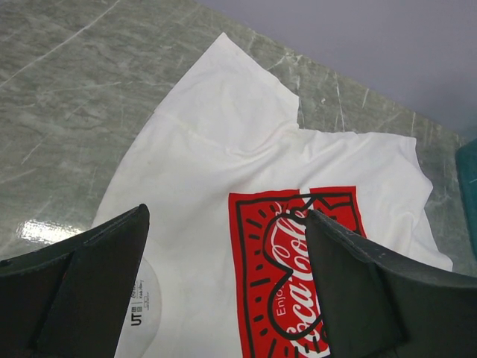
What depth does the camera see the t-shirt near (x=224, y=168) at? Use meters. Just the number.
0.416

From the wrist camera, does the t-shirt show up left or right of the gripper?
left

